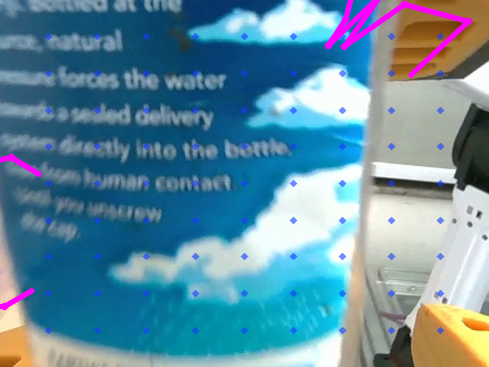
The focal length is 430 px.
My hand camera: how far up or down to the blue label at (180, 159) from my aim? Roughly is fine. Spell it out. Up by fifty-three millimetres
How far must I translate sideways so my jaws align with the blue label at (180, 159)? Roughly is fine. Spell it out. Left by nine millimetres
